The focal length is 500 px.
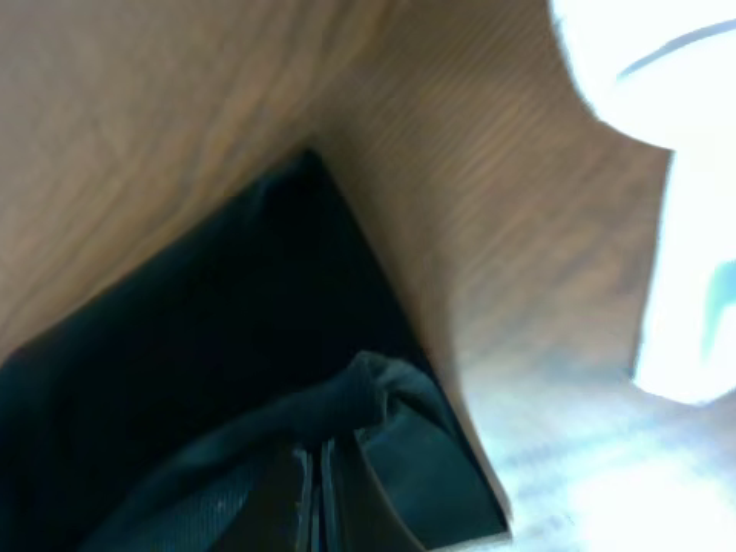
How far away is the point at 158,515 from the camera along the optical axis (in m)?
0.33

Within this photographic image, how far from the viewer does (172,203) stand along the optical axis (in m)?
0.31

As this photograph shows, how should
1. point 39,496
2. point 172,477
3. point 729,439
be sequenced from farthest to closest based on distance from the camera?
point 39,496 → point 172,477 → point 729,439

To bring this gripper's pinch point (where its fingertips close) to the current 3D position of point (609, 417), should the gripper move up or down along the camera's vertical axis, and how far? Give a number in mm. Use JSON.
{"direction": "down", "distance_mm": 35}

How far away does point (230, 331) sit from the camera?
30.0 cm

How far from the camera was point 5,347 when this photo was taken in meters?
0.36

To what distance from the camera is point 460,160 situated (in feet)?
0.85

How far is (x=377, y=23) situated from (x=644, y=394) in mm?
228

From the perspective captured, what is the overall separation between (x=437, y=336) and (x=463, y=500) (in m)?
0.09

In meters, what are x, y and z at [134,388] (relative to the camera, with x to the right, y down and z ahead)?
(-0.159, 0.077, 0.325)

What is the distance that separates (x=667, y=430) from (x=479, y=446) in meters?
0.09

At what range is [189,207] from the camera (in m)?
0.30

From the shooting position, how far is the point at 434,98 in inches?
10.18

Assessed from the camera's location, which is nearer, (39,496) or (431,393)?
(431,393)

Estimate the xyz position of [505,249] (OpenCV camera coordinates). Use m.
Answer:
(0.068, -0.014, 0.258)

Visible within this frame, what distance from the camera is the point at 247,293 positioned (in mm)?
296

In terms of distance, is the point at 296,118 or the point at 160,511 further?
the point at 160,511

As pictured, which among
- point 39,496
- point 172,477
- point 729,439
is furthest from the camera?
point 39,496

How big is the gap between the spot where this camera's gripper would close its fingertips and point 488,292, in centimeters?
18.4

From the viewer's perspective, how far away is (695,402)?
245 millimetres

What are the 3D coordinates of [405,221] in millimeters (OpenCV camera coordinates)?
(19, -29, 270)

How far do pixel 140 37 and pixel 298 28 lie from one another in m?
0.11

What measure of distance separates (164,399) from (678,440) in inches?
11.35

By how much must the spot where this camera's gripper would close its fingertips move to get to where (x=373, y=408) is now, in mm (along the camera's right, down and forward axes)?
(12, 39, 185)

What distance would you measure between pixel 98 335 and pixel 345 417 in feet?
0.61

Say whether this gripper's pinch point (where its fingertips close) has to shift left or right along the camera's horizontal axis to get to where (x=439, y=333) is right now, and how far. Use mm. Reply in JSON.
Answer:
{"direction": "right", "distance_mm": 47}

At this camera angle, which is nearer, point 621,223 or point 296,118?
point 621,223
